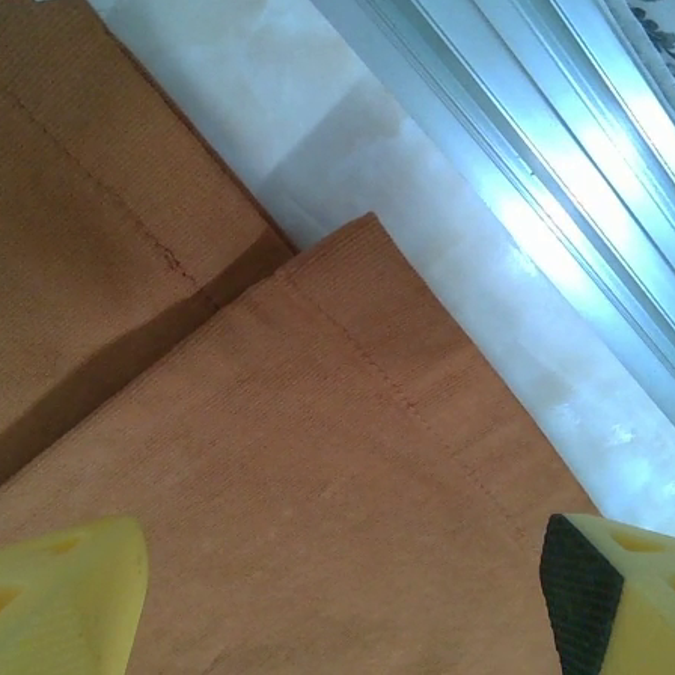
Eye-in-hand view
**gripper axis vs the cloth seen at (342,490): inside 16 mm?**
Nope.

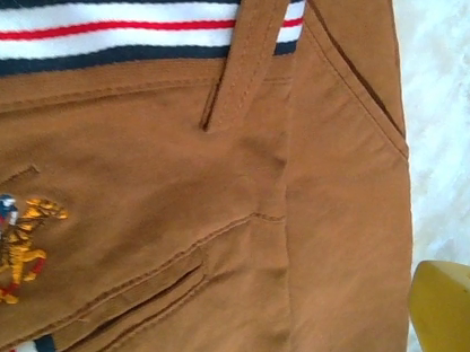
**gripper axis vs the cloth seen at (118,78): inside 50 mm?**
Yep.

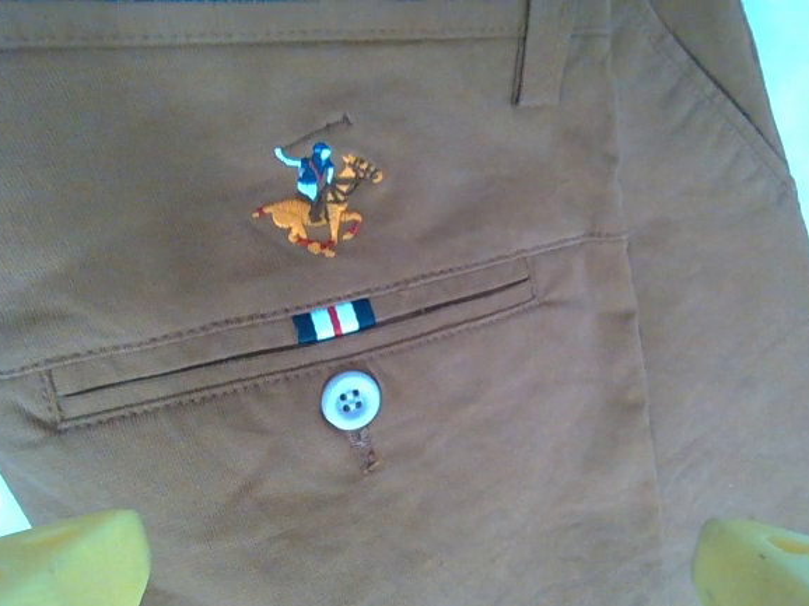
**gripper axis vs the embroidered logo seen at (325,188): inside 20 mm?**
Nope.

